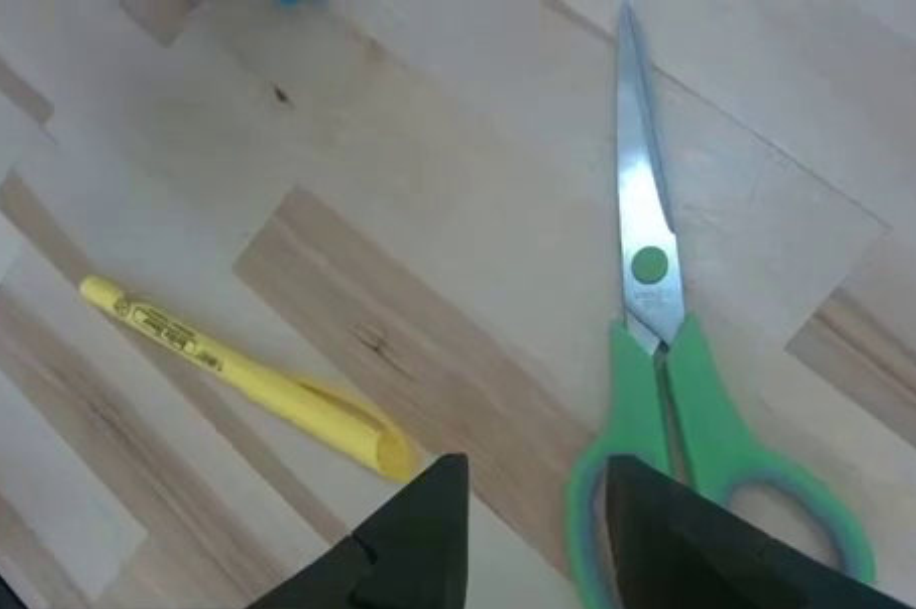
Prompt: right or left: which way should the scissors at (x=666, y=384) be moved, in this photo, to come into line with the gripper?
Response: Left.

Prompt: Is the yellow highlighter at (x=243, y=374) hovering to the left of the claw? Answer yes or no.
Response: Yes.

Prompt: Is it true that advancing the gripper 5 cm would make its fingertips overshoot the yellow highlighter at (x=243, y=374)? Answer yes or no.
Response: No.

